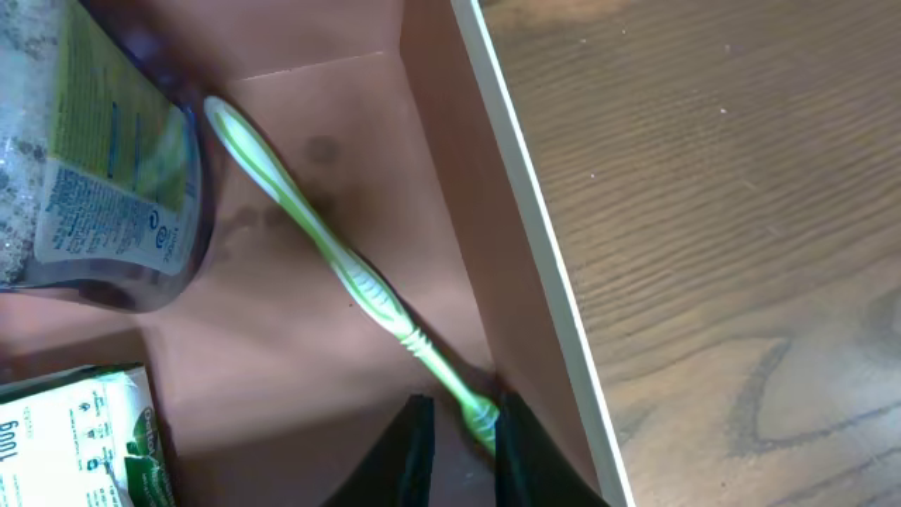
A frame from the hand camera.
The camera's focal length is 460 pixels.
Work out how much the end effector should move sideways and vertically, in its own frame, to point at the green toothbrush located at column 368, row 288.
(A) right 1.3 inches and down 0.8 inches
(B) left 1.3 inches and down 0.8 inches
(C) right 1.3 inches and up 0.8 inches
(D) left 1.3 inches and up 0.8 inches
B
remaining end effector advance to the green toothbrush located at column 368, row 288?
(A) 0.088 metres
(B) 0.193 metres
A
